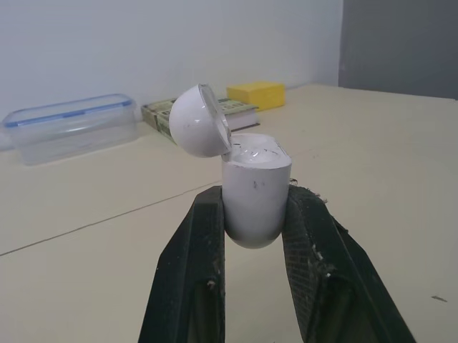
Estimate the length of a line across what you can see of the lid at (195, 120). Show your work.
Physical size ≈ 1.9 cm
Endpoints: (183, 93), (212, 155)
Size in pixels = sqrt((212 - 183)^2 + (155 - 93)^2) = 68 px
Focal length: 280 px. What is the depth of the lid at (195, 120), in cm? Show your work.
Distance from the camera = focal length * physical size / size in pixels = 280 * 1.9 / 68 = 7.8 cm
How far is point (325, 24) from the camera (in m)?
0.808
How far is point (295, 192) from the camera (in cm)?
8.3
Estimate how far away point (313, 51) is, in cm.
82.0
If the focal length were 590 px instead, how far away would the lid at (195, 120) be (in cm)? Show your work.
Distance from the camera = focal length * physical size / size in pixels = 590 * 1.9 / 68 = 16.5 cm
